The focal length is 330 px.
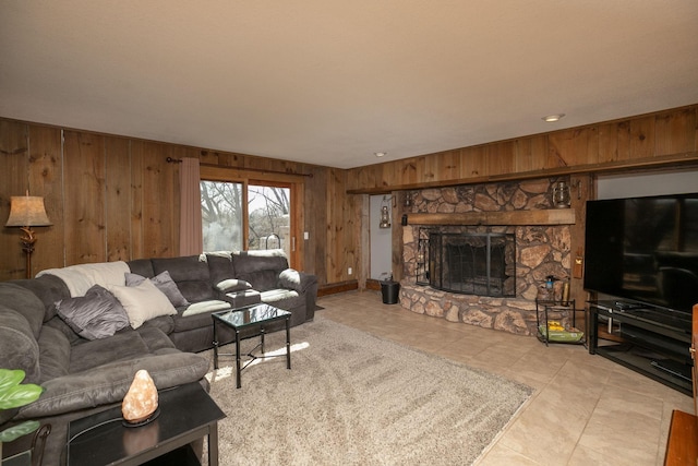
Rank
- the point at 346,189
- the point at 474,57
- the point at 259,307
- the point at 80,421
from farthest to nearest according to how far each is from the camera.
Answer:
the point at 346,189 > the point at 259,307 > the point at 474,57 > the point at 80,421

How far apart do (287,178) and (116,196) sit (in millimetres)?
2400

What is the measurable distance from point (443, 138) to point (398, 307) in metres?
2.70

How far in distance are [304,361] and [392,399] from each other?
102 cm

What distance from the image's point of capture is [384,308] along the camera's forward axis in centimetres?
522

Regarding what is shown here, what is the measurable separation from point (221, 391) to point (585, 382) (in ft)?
9.89

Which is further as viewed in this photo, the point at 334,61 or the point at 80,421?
the point at 334,61

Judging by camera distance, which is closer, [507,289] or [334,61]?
[334,61]

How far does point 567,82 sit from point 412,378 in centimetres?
262

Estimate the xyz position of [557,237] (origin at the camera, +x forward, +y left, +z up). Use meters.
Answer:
(4.04, -2.57, -0.05)

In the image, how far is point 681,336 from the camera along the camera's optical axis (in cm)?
270

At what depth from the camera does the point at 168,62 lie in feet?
6.91

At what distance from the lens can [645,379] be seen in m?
2.80

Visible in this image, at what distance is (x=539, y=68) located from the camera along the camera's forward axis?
2.20 meters

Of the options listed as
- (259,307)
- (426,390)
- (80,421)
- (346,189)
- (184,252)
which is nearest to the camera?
(80,421)

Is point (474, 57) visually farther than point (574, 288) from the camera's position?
No

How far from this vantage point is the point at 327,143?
169 inches

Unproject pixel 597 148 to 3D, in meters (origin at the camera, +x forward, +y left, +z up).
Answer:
(3.44, -2.60, 0.88)

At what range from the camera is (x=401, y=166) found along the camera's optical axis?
5320 mm

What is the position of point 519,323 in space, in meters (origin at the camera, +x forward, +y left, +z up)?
(3.99, -2.08, -1.10)

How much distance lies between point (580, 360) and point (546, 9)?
3.12 m

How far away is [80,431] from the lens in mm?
1350

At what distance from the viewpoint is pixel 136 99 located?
2758mm
